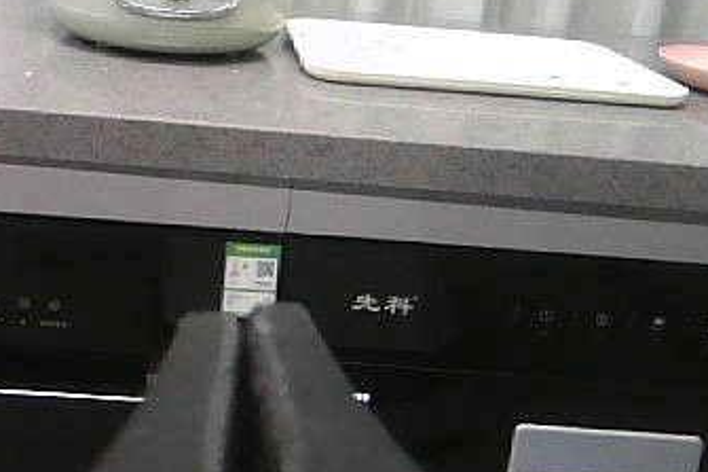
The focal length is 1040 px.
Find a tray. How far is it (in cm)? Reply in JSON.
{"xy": [485, 60], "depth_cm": 112.1}
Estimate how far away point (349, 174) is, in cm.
82.4
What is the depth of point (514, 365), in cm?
88.3
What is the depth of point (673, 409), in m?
0.898
